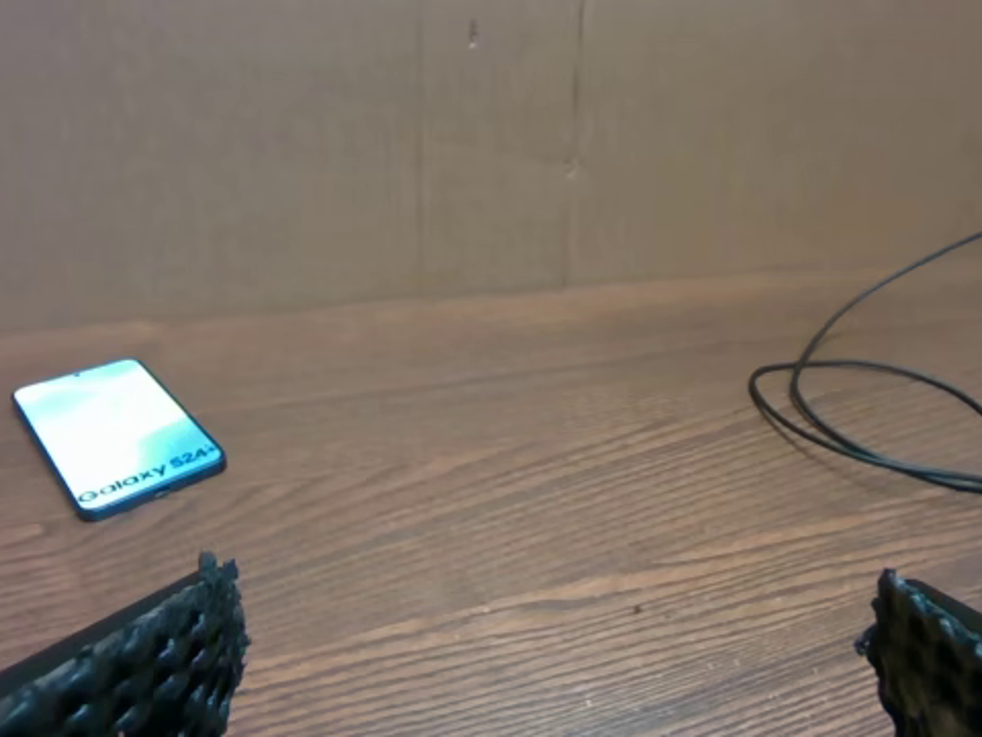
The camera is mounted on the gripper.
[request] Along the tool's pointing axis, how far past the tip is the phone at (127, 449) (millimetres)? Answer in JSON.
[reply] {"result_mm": 243}
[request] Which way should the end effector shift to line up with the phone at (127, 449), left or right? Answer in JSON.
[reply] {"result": "left"}
